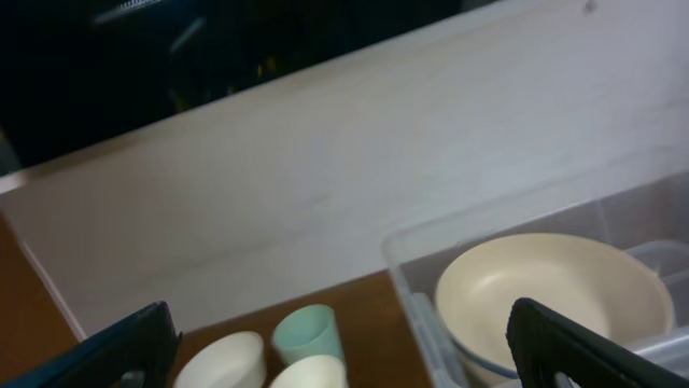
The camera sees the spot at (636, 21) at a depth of 23 inches.
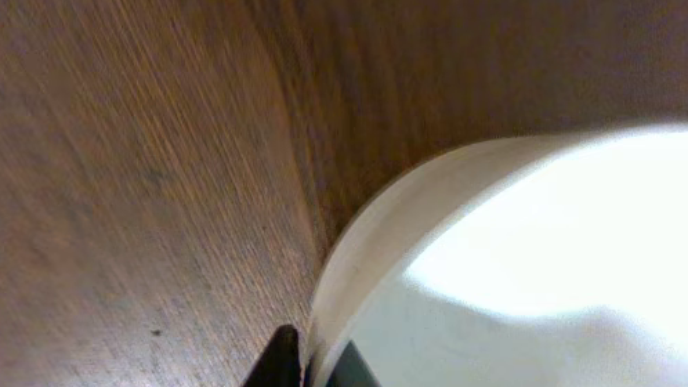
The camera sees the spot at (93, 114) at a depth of 4 inches.
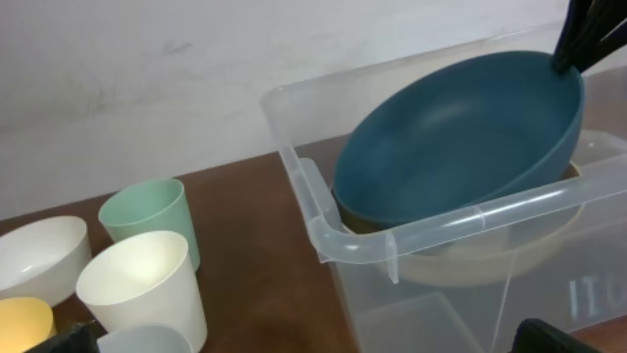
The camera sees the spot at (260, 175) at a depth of 22 inches.
